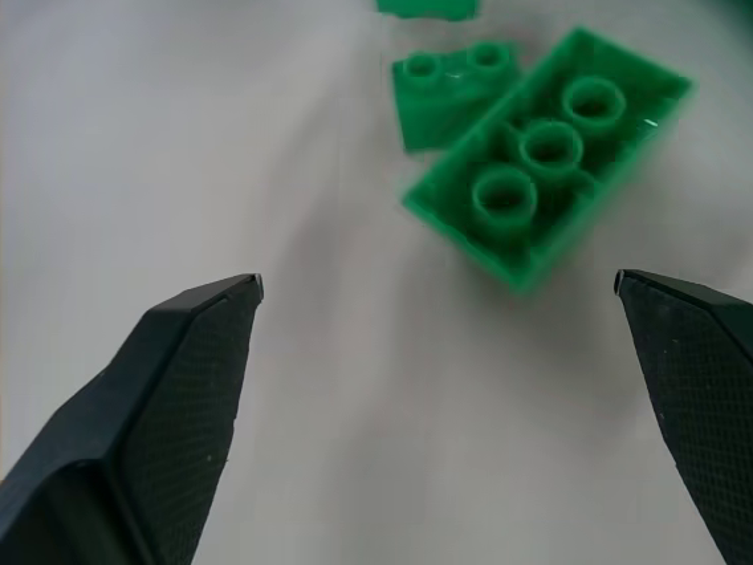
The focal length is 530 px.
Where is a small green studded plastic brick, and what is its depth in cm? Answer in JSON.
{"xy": [528, 179], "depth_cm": 10.7}
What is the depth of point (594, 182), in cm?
10.6
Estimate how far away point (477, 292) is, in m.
0.119
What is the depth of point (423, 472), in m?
0.104
